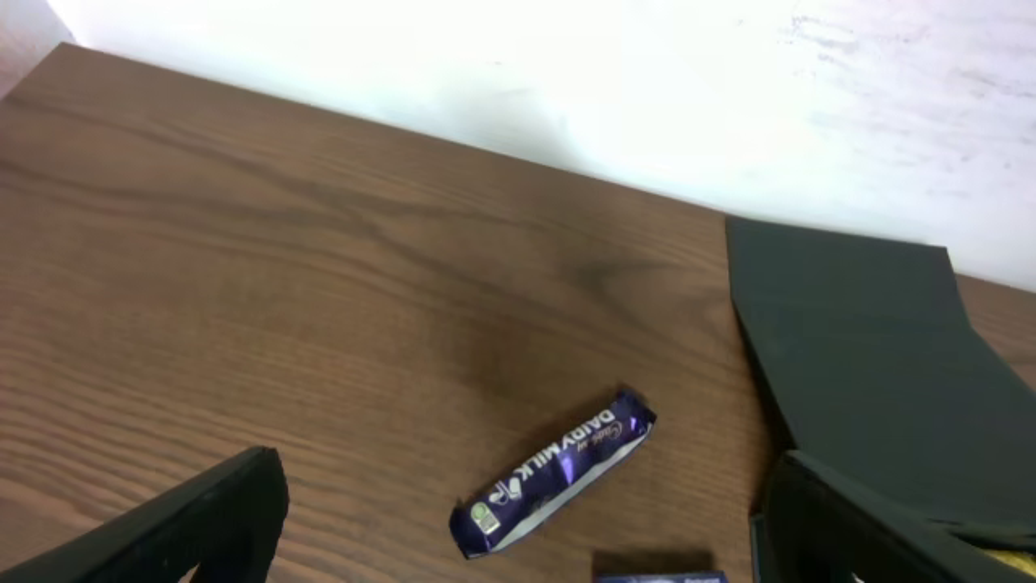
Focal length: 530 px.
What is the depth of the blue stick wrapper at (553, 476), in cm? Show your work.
Actual size ≈ 14.4 cm
Edge pixels: (458, 544), (647, 410)
Size in pixels = √((647 − 458)² + (544 − 410)²) = 232 px
Depth = focal length × actual size ÷ size in pixels = 530 × 14.4 ÷ 232 = 32.9 cm
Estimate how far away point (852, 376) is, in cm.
39.6
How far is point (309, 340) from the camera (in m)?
0.37
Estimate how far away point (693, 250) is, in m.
0.44
